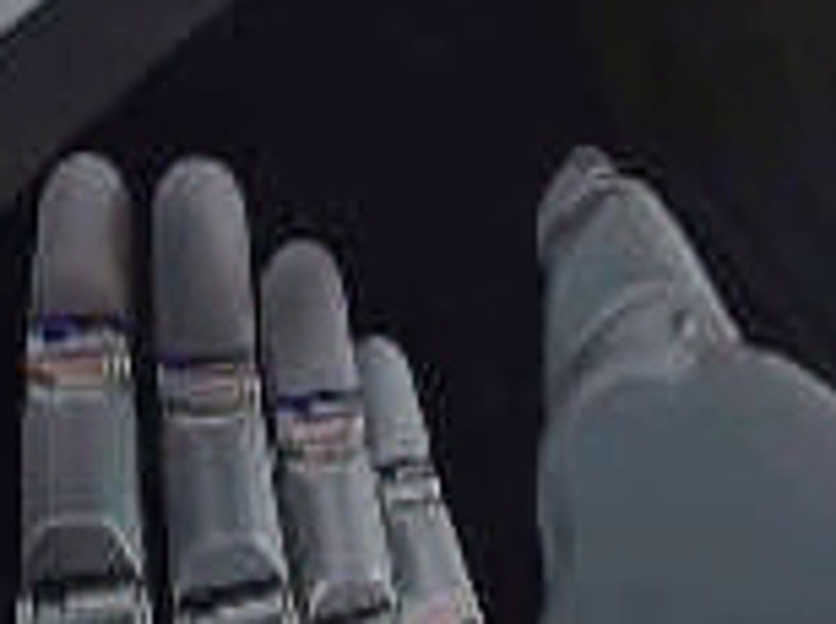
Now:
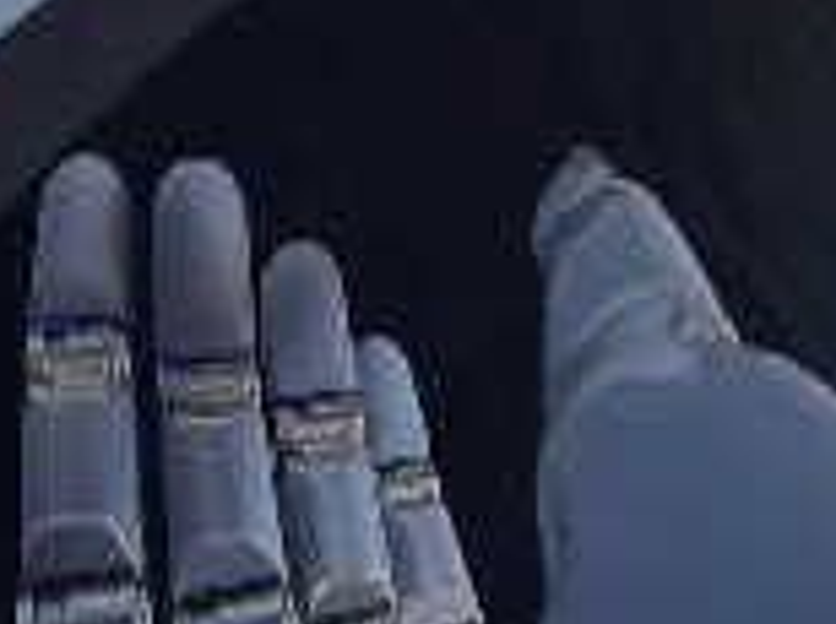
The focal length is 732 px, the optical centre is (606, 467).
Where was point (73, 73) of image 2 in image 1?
[71, 73]
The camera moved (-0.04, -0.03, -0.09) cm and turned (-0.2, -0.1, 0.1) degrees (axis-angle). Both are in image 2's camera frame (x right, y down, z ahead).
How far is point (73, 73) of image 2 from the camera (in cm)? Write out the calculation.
Match in image 1: (71, 73)
Lens distortion: too large to triangulate
Estimated depth ~ 21.6 cm
